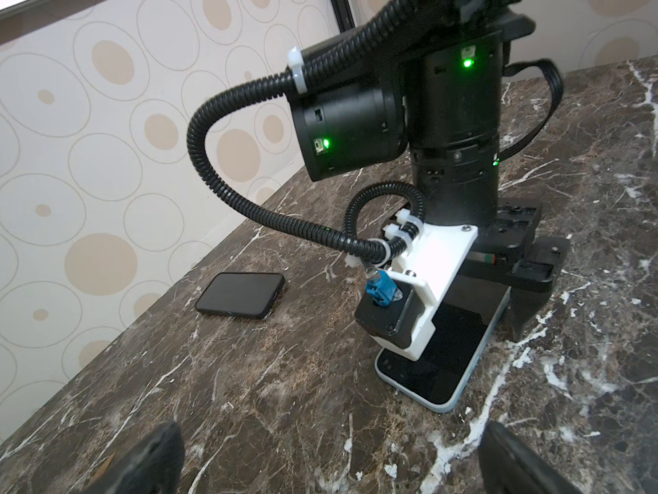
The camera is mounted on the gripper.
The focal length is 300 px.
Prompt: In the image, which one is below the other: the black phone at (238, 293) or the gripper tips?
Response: the gripper tips

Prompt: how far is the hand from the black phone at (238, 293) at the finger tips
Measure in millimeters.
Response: 381 mm

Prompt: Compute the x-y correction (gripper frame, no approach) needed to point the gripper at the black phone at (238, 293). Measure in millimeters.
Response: left by 134 mm, down by 148 mm

